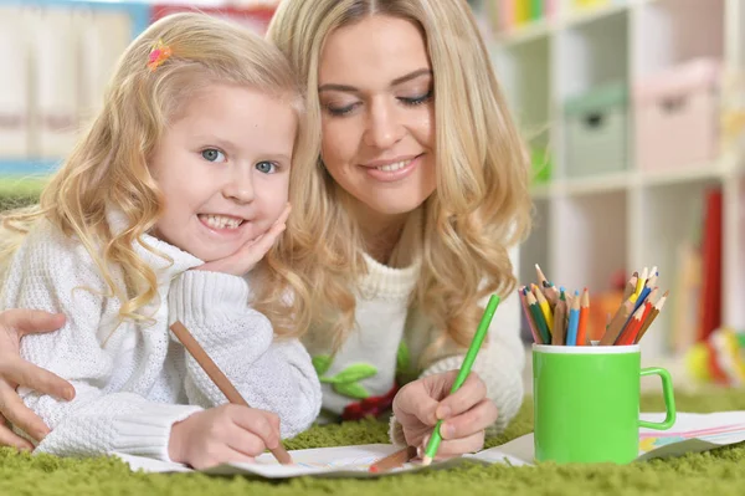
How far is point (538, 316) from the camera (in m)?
1.342
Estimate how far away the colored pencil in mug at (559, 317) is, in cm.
132.7
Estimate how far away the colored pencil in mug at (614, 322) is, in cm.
132.2
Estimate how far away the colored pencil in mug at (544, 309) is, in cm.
133.8
